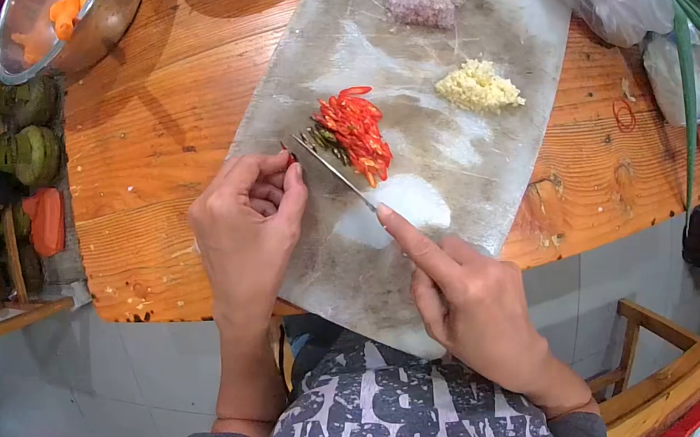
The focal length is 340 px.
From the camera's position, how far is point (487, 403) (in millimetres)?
229

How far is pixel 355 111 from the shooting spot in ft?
0.836

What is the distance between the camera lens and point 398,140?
0.879ft

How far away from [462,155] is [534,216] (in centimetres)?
9.2

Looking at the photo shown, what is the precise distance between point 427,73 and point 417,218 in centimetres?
12.1

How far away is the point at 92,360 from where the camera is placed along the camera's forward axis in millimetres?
1059

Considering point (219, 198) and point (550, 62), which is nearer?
point (219, 198)

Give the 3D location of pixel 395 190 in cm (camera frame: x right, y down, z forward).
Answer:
(3.6, -2.2, 27.0)

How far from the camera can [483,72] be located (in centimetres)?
24.0

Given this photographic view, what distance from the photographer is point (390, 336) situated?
0.918 ft

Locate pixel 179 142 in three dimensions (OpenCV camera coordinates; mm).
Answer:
(-158, -70, 281)

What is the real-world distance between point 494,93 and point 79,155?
421mm

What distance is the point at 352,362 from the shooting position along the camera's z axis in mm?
356

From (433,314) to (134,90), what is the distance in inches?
13.41

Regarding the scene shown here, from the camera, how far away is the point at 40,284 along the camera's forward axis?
102.3cm

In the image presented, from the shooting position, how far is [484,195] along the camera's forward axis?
0.268 metres

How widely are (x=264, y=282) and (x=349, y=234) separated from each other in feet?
0.275

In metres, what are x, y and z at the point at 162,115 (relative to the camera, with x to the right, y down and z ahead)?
(-0.177, -0.098, 0.278)

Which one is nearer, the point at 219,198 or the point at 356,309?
the point at 219,198

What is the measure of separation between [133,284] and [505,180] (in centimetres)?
36.9
